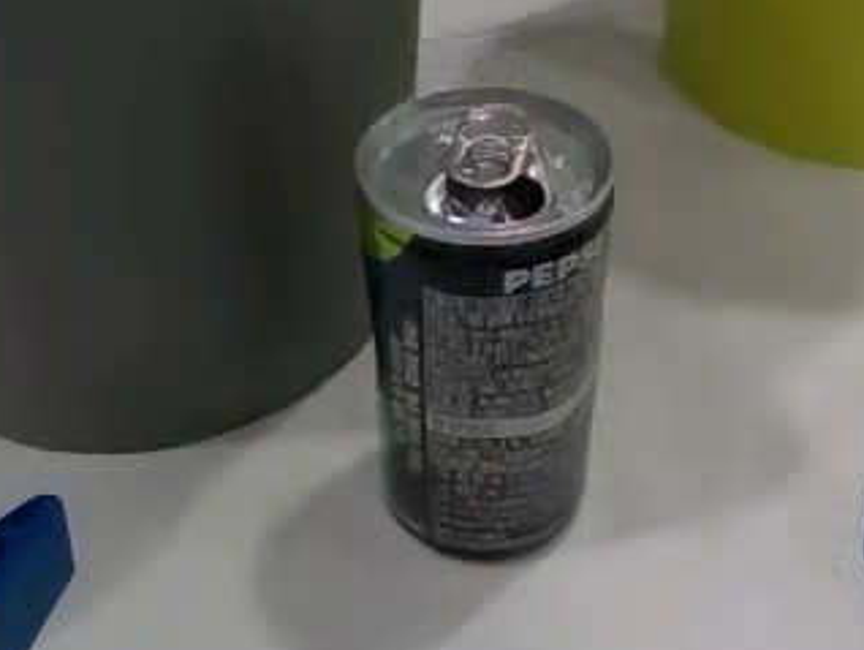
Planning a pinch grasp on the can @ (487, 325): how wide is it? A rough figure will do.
2 inches
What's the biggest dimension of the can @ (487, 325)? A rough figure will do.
4 inches
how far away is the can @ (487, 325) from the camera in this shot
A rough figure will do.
8 inches
